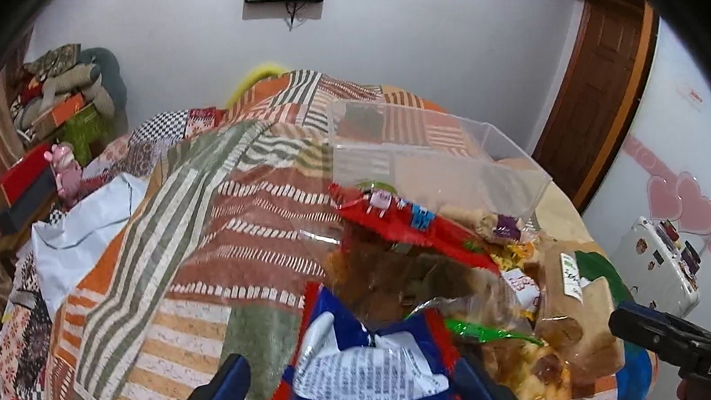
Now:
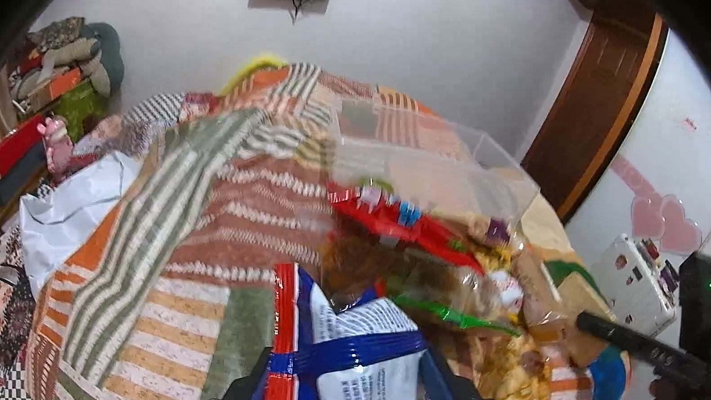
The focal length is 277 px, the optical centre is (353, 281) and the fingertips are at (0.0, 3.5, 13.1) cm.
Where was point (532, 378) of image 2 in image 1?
[548, 387]
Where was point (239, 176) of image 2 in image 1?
[240, 190]
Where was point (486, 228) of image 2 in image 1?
[494, 224]
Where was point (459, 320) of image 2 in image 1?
[478, 333]
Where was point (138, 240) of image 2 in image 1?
[144, 261]
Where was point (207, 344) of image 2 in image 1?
[210, 364]
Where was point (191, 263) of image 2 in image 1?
[193, 284]
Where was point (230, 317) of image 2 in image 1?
[232, 336]
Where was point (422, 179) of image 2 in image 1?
[430, 178]
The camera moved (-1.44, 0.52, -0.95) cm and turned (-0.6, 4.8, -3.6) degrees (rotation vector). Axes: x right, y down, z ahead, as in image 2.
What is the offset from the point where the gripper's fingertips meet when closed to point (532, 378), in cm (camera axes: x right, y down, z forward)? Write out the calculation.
Match in image 1: (548, 387)
Lens distortion: too large to triangulate
Depth by eye: about 14.2 cm
Right of the camera: about 11.5 cm
Down from the camera: about 6.2 cm
From the fingertips = (right, down, depth) - fingertips = (11.5, 6.2, 14.2) - (0.0, 3.5, 13.1) = (11.5, 2.7, 1.1) cm
Between the fingers? no
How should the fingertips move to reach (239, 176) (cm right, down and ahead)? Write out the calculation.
Match in image 1: (240, 190)
Lens distortion: too large to triangulate
Depth by eye: about 27.4 cm
Right of the camera: about -12.6 cm
Down from the camera: about -11.7 cm
From the fingertips = (right, down, depth) - fingertips = (-12.6, -11.7, 27.4) - (0.0, 3.5, 13.1) = (-12.6, -15.2, 14.3) cm
Between the fingers? no
